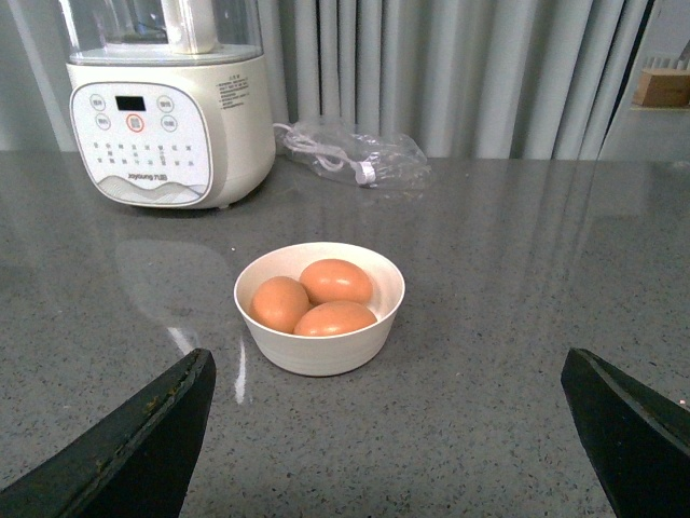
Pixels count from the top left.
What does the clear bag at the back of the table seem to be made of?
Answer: Thin transparent plastic
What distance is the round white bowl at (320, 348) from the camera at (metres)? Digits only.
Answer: 0.26
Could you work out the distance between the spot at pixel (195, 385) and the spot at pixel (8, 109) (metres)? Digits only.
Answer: 0.90
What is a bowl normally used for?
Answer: It is normally used for holding or serving food.
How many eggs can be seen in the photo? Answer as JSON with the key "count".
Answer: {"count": 3}
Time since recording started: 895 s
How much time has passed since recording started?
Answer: 895 seconds
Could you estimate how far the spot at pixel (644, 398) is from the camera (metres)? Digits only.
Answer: 0.08
